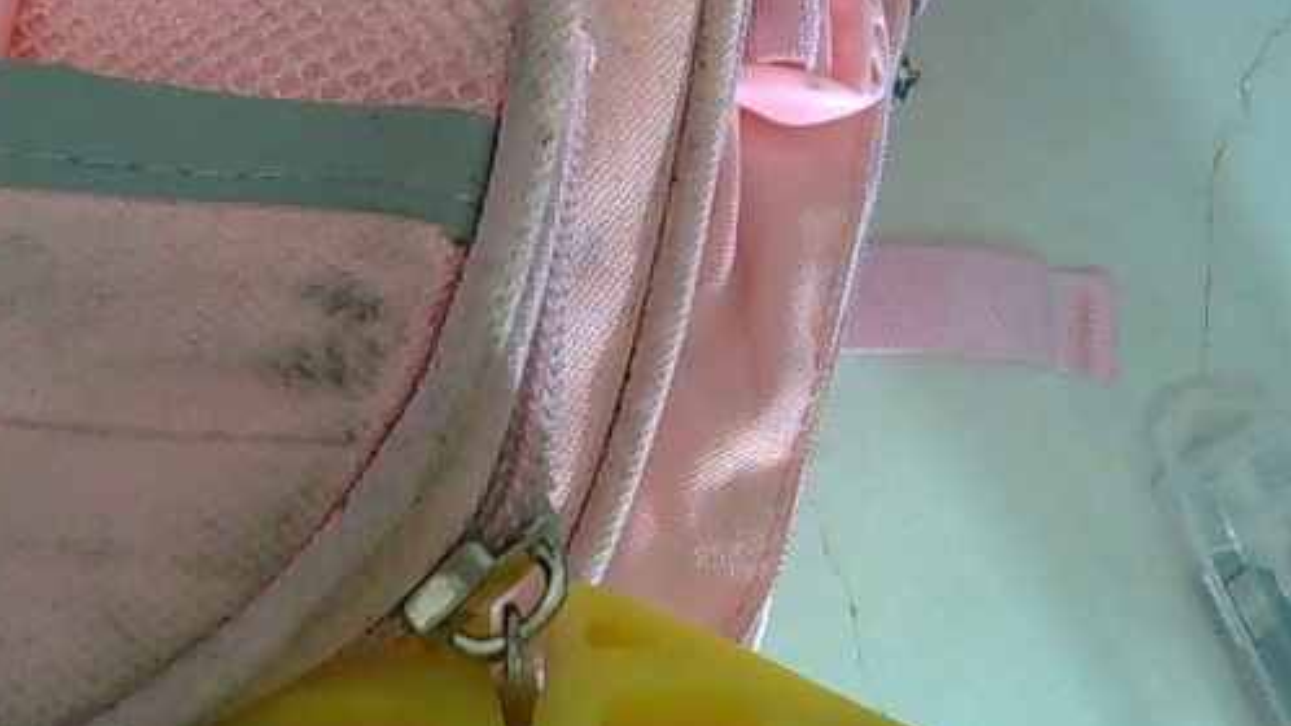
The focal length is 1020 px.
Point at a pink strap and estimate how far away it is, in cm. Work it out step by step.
Position in the image: (988, 312)
Edge pixels: (979, 356), (989, 250)
Size in pixels = √((989 − 979)² + (356 − 250)²) = 106 px
True size ≈ 2.6 cm
Depth = focal length × true size / size in pixels = 1020 × 2.6 / 106 = 25.0 cm
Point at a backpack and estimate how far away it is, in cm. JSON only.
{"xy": [146, 291], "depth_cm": 8.5}
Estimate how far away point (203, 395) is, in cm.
8.1
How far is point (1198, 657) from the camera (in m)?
0.249
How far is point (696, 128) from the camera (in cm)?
12.0
